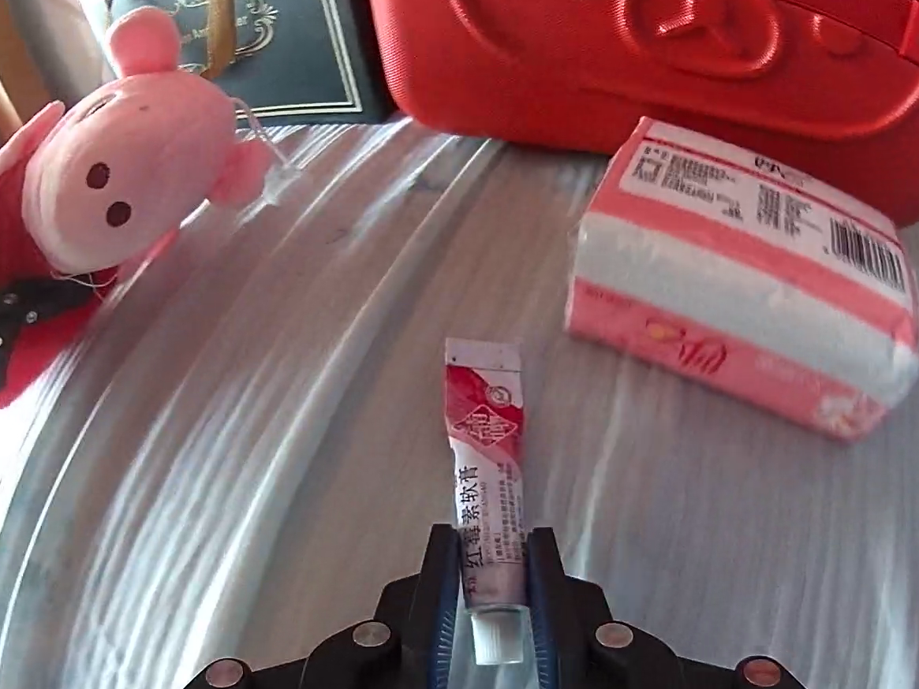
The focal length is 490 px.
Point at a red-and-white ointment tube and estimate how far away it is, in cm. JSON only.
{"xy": [491, 476], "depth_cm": 13.4}
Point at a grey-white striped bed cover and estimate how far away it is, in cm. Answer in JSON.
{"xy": [203, 476], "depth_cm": 15.9}
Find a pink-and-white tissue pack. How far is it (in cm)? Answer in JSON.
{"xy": [748, 287], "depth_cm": 13.3}
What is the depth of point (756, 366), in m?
0.15
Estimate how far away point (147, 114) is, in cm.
12.7
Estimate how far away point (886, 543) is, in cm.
13.2
